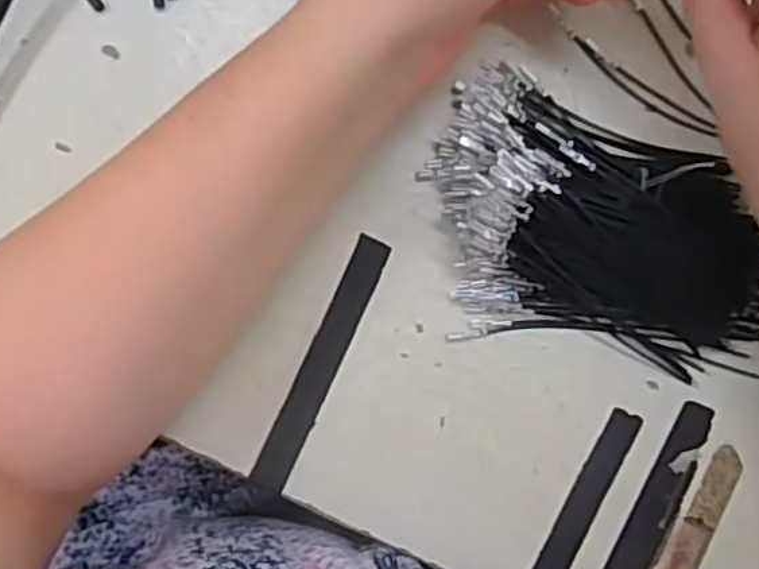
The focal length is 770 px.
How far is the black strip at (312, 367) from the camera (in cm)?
33.3
